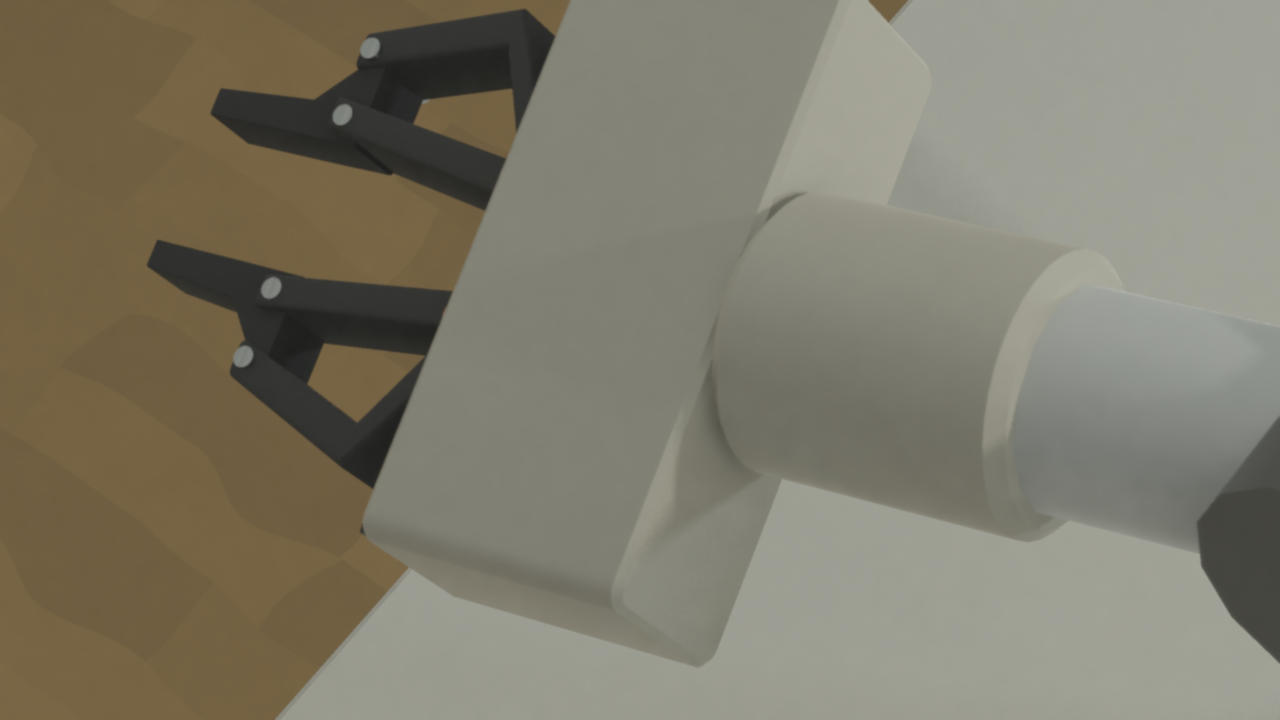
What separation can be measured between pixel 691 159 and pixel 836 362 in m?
0.058

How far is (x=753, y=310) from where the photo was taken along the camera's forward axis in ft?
2.610

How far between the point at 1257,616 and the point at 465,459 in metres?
0.155

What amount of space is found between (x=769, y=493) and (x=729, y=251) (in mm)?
52

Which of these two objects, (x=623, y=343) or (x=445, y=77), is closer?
(x=623, y=343)

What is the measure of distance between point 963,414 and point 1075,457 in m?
0.021

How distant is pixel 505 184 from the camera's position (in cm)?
83.7

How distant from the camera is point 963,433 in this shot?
2.536ft

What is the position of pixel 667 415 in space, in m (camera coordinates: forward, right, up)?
(0.802, 0.005, -0.010)

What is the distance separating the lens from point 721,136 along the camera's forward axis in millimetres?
819

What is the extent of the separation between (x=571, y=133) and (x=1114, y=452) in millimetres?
134

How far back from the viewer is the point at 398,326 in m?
0.854

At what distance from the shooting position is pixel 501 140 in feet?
7.907

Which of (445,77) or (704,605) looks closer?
(704,605)

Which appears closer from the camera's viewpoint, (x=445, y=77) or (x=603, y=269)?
(x=603, y=269)

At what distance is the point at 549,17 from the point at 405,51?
158.9 centimetres

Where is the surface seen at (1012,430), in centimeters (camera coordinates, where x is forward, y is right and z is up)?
(77.3, 6.6, -1.3)

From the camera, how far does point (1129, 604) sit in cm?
117.4

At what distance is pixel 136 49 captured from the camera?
244.1 cm

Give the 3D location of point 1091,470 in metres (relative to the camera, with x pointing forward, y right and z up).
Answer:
(0.767, 0.080, -0.020)

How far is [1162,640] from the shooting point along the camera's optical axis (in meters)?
1.168
